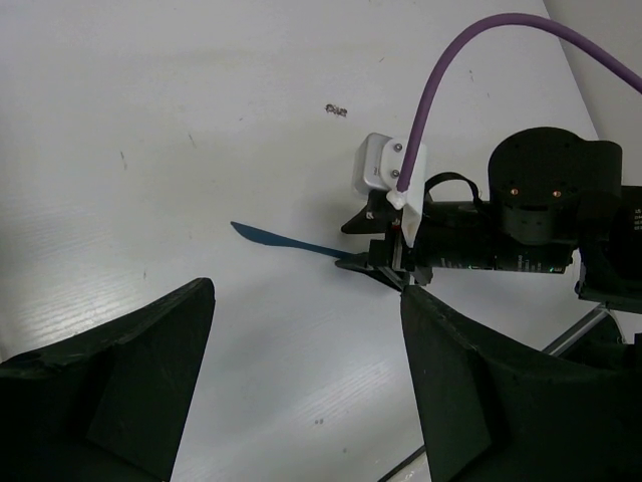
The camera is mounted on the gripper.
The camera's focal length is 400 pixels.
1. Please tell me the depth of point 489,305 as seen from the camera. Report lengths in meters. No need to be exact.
That's 0.51 meters.
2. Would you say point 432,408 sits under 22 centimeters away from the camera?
Yes.
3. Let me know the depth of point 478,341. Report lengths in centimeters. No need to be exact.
Estimated at 9 centimeters.
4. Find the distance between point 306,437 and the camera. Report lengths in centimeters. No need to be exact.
37 centimeters.
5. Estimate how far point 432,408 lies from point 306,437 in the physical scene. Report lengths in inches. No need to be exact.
roughly 12 inches
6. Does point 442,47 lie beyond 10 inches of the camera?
Yes.
